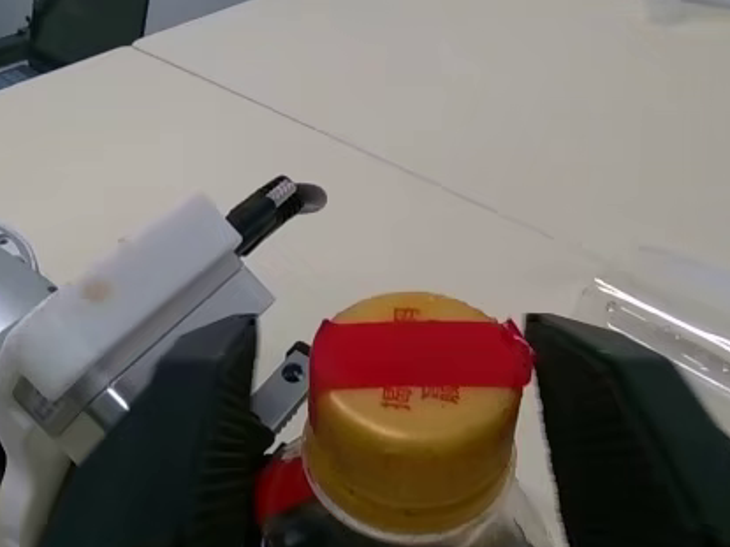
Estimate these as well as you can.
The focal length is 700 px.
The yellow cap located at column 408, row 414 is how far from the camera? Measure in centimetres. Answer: ~8.5 centimetres
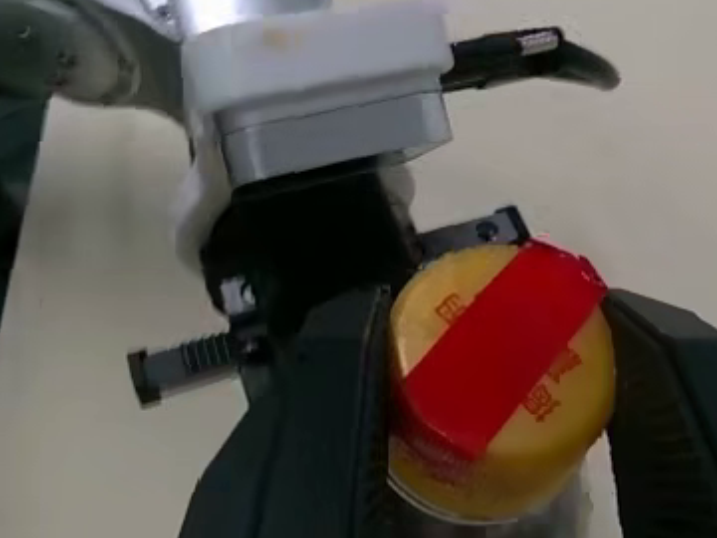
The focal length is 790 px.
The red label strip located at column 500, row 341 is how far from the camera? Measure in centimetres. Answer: ~8.5 centimetres
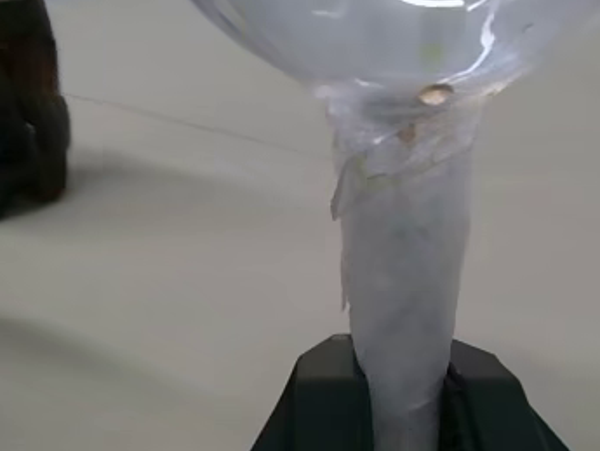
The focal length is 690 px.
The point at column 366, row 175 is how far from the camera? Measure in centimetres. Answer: ~7.3 centimetres
